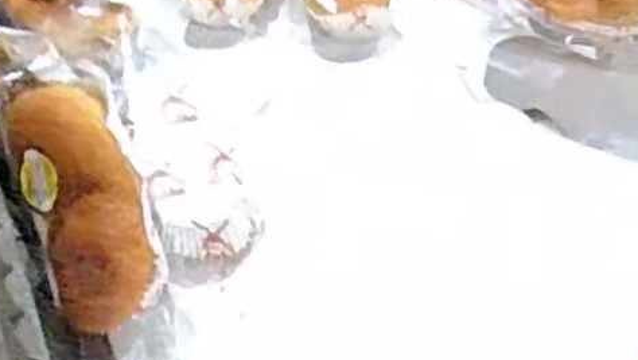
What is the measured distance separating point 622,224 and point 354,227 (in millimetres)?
172

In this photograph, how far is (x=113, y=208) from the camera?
53.1cm

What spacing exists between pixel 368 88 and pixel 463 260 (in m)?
0.15

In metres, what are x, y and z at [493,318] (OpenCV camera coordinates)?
(0.108, 0.086, 0.568)

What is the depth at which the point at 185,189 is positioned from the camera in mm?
579

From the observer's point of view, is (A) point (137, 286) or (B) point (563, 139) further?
(B) point (563, 139)

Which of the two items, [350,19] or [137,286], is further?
[350,19]

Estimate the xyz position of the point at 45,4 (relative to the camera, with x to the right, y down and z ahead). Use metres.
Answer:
(-0.197, -0.126, 0.690)

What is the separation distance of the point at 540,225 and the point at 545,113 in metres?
0.09

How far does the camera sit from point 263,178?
0.60 m

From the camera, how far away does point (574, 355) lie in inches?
21.62

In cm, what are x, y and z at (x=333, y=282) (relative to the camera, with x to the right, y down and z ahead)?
(0.9, 6.4, 58.3)

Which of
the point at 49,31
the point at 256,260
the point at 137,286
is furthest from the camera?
the point at 49,31

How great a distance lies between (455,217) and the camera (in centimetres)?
60.0

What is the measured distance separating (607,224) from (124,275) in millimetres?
298

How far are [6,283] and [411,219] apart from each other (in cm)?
24.5

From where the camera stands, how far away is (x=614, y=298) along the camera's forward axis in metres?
0.56

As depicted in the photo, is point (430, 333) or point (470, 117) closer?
point (430, 333)

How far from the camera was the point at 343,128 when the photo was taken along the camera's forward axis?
0.63 metres

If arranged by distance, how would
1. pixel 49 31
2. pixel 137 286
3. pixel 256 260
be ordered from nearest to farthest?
1. pixel 137 286
2. pixel 256 260
3. pixel 49 31

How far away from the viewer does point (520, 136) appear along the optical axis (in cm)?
62.6

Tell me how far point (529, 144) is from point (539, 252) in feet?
0.27

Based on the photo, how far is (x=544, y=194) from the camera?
60.1 centimetres
